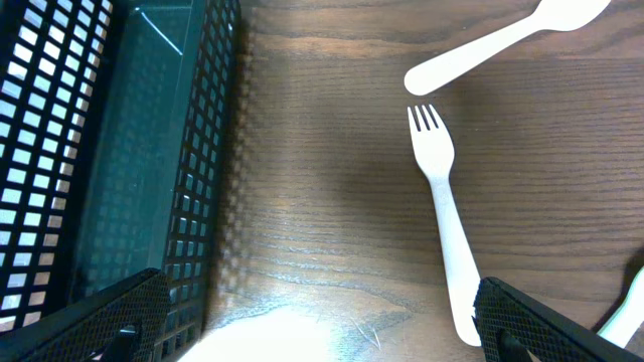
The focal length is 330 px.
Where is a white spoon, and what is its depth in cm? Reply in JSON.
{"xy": [561, 15], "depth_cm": 23.4}
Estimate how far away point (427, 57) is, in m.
0.243
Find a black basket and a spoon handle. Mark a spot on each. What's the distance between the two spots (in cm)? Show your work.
Black basket: at (117, 66), depth ~ 26.3 cm
Spoon handle: at (444, 68), depth ~ 23.7 cm
Difference across the image ~ 25.5 cm
Depth difference = 26.3 - 23.7 = 2.6 cm
Total distance = sqrt(difference across the image**2 + depth difference**2) = sqrt(25.5**2 + 2.6**2) = 25.6 cm
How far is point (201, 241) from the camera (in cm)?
20.4
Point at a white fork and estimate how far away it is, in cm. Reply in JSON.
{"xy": [430, 136], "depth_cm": 22.1}
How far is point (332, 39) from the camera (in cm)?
25.4
